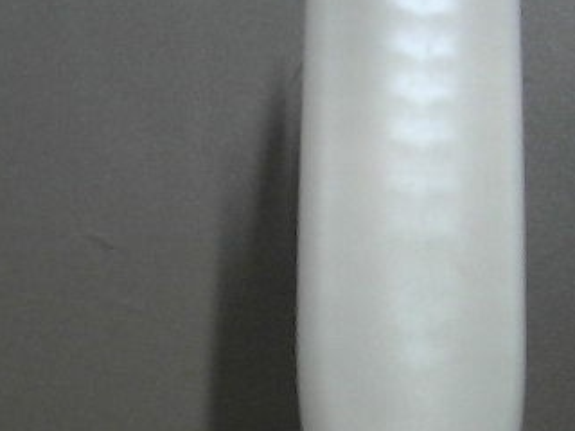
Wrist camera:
Input: Depth ordering question: the surface at x=216, y=54 in front of the surface at x=516, y=76 relative to the camera?
Output: No.
Input: Is the surface at x=130, y=404 nearer the camera than the surface at x=315, y=189, or is it the reverse? Answer in a sentence.
Output: For the surface at x=130, y=404 versus the surface at x=315, y=189, closer to the camera is the surface at x=315, y=189.
Input: Does the surface at x=94, y=79 lie farther from the camera than the surface at x=502, y=232?
Output: Yes.
Input: What distance separates the surface at x=403, y=38 from the camera? Measure in centimetres. Answer in a sentence.
Output: The camera sees the surface at x=403, y=38 at a depth of 14.2 cm.
Input: need distance the surface at x=94, y=79 to the surface at x=315, y=189
Measure in centimetres. Answer in a sentence.
Output: A straight line from the surface at x=94, y=79 to the surface at x=315, y=189 would be 14.0 cm long.
